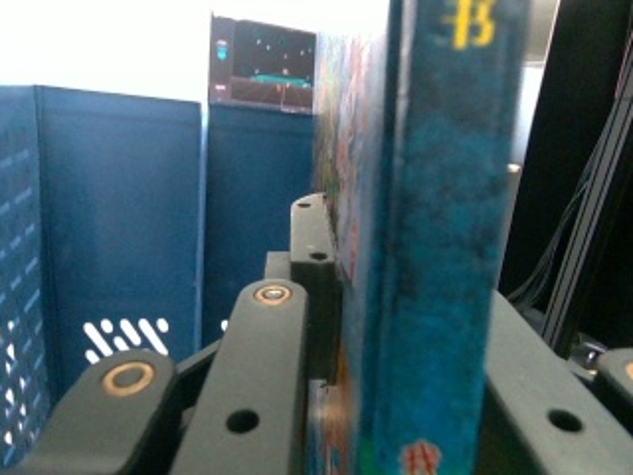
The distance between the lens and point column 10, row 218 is 18.9 centimeters.
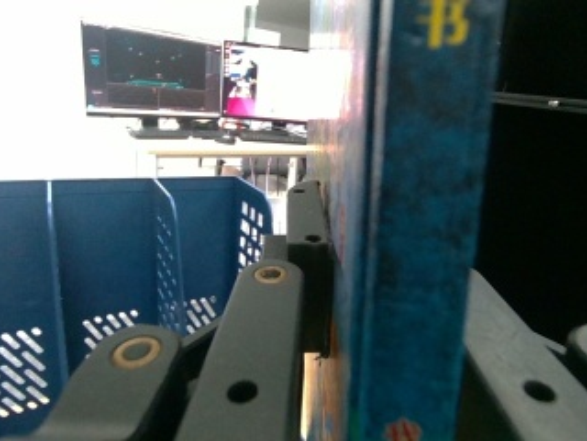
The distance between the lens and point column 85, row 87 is 152.8 centimeters.
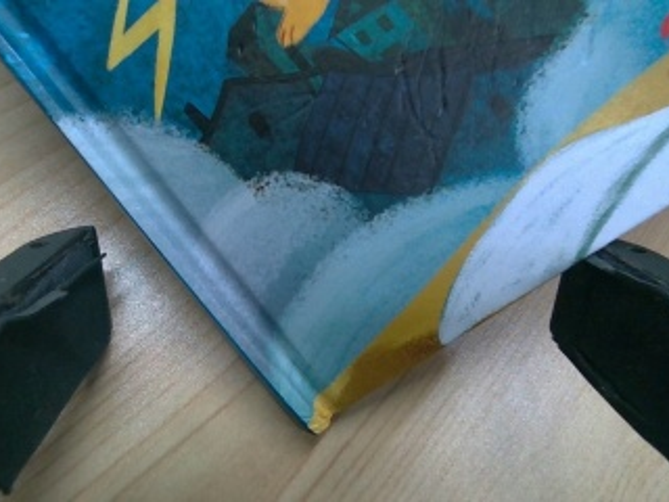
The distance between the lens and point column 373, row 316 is 8.5 centimeters.
